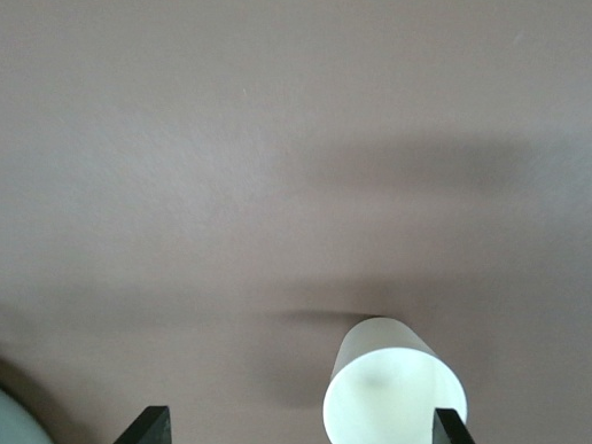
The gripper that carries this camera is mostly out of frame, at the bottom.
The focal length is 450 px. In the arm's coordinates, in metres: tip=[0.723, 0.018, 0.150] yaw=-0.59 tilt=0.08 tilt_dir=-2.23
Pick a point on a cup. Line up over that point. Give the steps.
Cup: pixel (388, 386)
Where the gripper would land: (316, 316)
Offset right in the image: about 0.051 m
Offset up in the image: about -0.051 m
Image right, in the arm's axes = (cos(yaw), sin(yaw)) = (cos(-0.59), sin(-0.59)) = (0.831, -0.556)
Image up, in the arm's axes = (-sin(yaw), cos(yaw)) = (0.556, 0.831)
Move = offset right * image right + offset up * image up = 0.051 * (0.831, -0.556) + (-0.051) * (0.556, 0.831) = (0.014, -0.071) m
Target = tip + move = (0.723, 0.018) + (0.014, -0.071) = (0.737, -0.053) m
Distance to move = sqrt(0.014^2 + (-0.071)^2) = 0.072 m
Lined up before the move (within 0.02 m)? 0.072 >= 0.02, so no
